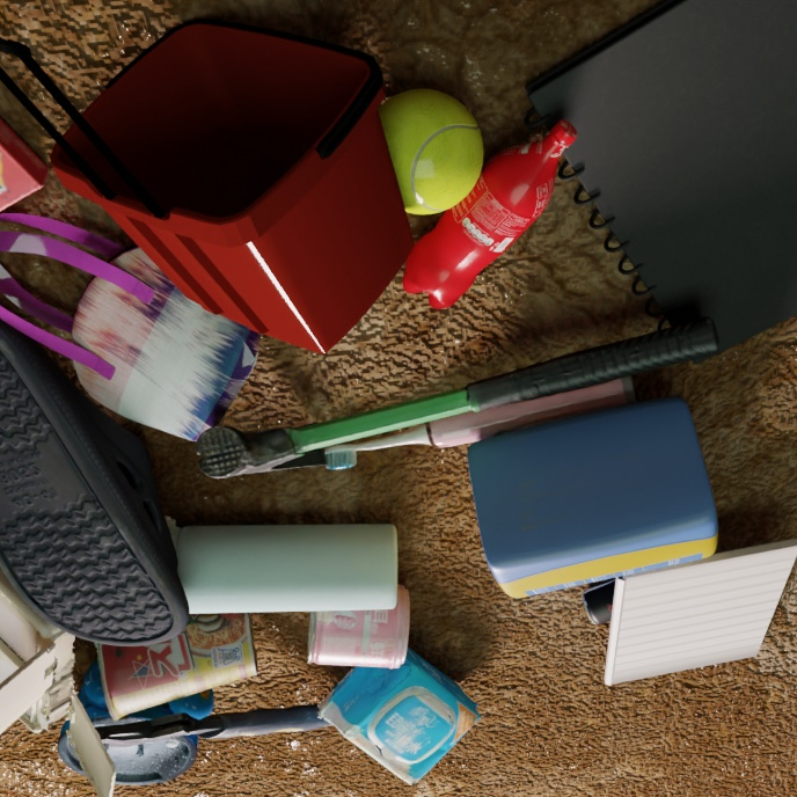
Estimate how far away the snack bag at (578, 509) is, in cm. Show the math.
Edge pixels: (477, 523), (707, 473)
Real size across the line of sight ~ 17.2 cm
Size in the image = sqrt((707 - 477)**2 + (523 - 473)**2) = 235 px
Focal length ~ 1060 px
Distance from the camera = focal length * real size / size in the image = 1060 * 17.2 / 235 = 77.6 cm
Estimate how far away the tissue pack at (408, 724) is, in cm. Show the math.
Edge pixels: (350, 670), (449, 750)
Real size across the line of sight ~ 11.0 cm
Size in the image = sqrt((449 - 350)**2 + (750 - 670)**2) = 127 px
Distance from the camera = focal length * real size / size in the image = 1060 * 11.0 / 127 = 91.8 cm
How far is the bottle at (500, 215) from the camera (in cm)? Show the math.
Edge pixels: (571, 123), (418, 293)
Real size across the line of sight ~ 13.0 cm
Size in the image = sqrt((571 - 418)**2 + (293 - 123)**2) = 229 px
Distance from the camera = focal length * real size / size in the image = 1060 * 13.0 / 229 = 60.2 cm
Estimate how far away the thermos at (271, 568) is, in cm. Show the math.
Edge pixels: (178, 568), (398, 568)
Real size across the line of sight ~ 16.5 cm
Size in the image = 398 - 178 = 220 px
Distance from the camera = focal length * real size / size in the image = 1060 * 16.5 / 220 = 79.5 cm
